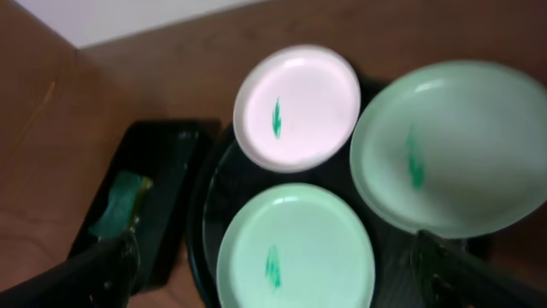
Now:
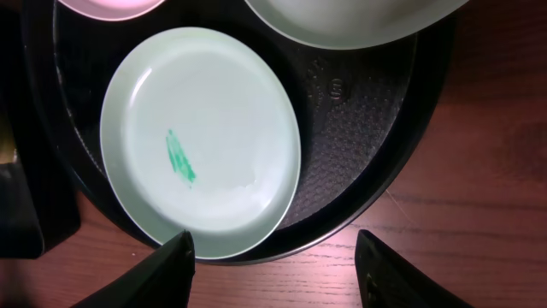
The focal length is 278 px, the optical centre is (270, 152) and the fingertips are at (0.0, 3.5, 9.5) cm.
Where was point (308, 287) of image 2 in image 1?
out of view
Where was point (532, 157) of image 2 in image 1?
out of view
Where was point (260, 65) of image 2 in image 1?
[356, 225]
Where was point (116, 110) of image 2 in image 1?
[243, 218]
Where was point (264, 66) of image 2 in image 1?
[358, 227]
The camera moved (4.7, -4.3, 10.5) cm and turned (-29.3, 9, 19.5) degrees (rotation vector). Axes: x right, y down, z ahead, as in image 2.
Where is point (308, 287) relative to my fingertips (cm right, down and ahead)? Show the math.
In image 1: out of view, so can't triangulate
Depth ≈ 23.5 cm
Right of the camera = (x − centre x) × depth ÷ focal length = (308 − 270) × 23.5 ÷ 278 = 3.2 cm
Down from the camera = (y − centre y) × depth ÷ focal length = (287 − 152) × 23.5 ÷ 278 = 11.4 cm
Offset = (right, down, depth) − fingertips = (3.2, 11.4, 23.5) − (0.0, 3.5, 9.5) = (3.2, 7.9, 14.0) cm
If I closed now, would that point be between the fingertips? no
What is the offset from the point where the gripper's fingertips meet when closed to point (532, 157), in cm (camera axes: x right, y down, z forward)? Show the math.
In image 1: out of view, so can't triangulate
Depth ≈ 16.8 cm
Right of the camera ≈ 16.0 cm
Down from the camera ≈ 0.3 cm
Offset = (right, down, depth) − fingertips = (16.0, 0.3, 16.8) − (0.0, 3.5, 9.5) = (16.0, -3.2, 7.3) cm
If I closed now, would that point be between the fingertips? no
